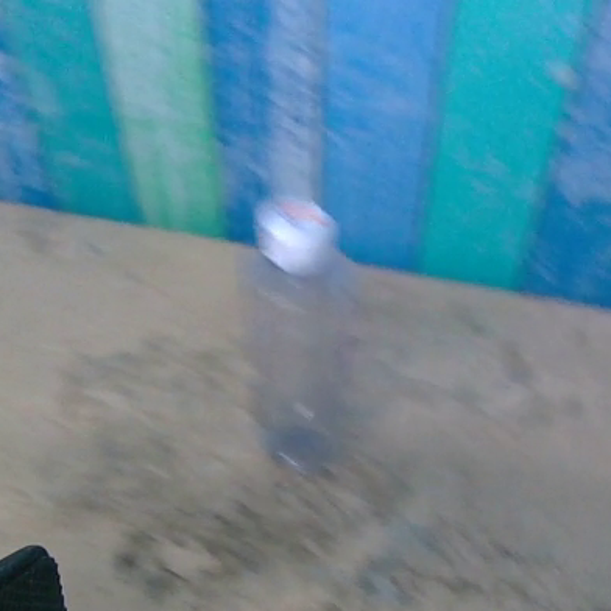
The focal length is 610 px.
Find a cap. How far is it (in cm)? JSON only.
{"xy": [295, 233], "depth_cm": 28.1}
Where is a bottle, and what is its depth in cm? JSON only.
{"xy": [300, 292], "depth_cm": 29.5}
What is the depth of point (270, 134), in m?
0.521
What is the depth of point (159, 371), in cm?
46.9
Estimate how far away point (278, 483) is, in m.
0.402
